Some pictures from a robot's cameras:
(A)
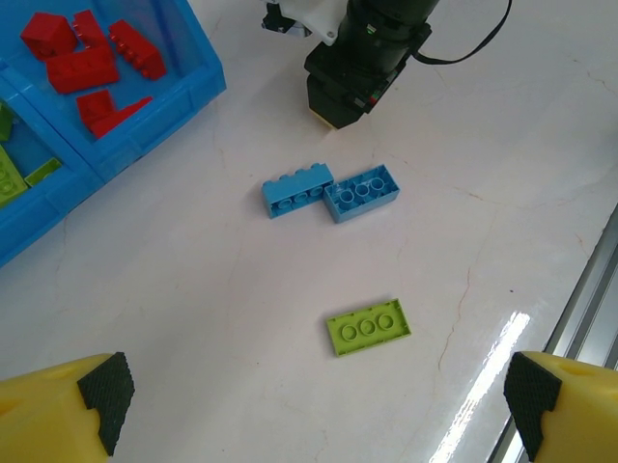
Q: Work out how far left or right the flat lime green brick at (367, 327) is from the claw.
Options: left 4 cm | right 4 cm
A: right 4 cm
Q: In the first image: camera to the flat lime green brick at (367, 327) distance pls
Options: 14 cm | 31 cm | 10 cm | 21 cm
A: 31 cm
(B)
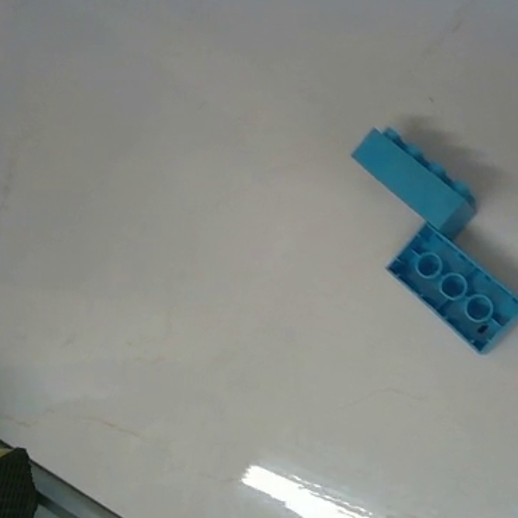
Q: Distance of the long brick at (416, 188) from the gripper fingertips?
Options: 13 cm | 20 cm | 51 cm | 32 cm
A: 20 cm
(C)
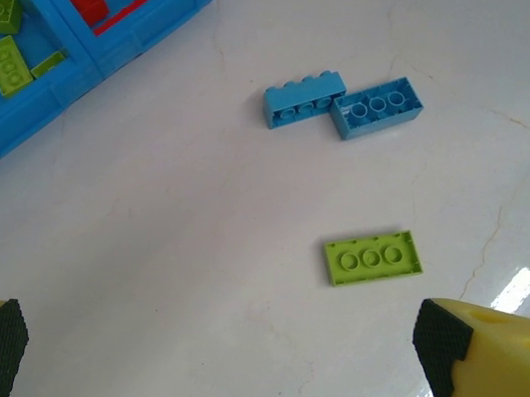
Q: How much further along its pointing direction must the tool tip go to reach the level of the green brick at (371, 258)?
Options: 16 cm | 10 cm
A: 16 cm
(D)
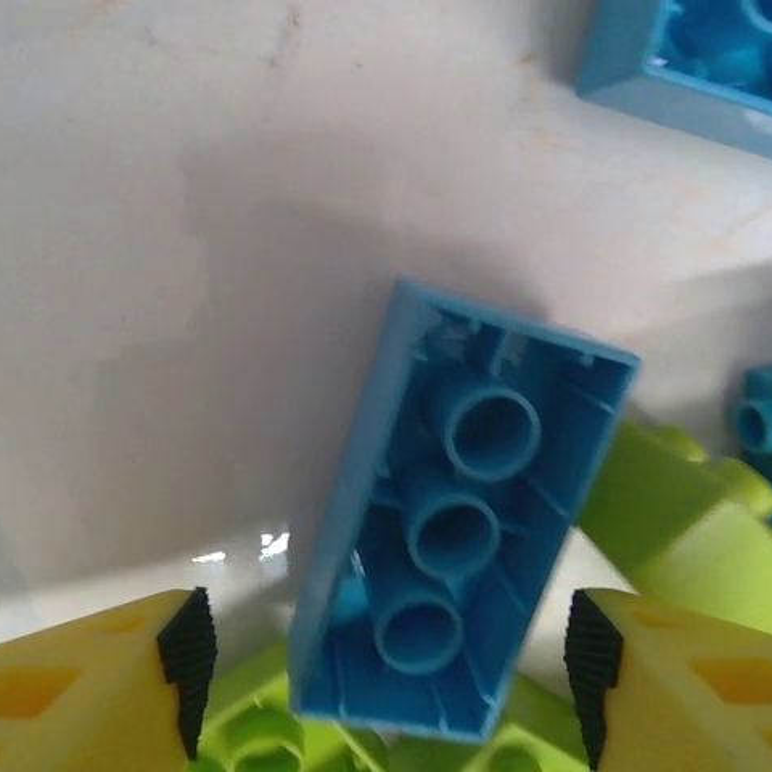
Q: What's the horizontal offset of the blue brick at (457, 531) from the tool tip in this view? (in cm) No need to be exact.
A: right 1 cm
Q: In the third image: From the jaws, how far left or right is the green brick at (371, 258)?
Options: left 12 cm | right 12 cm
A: right 12 cm
